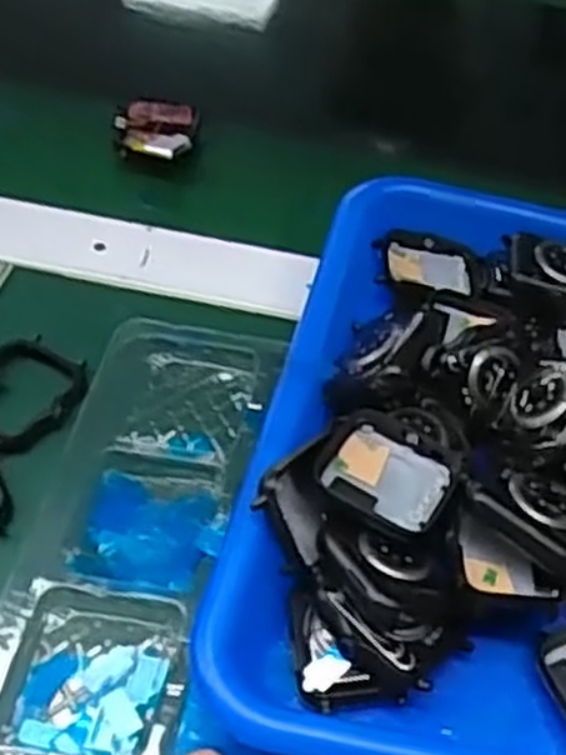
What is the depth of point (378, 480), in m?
0.299
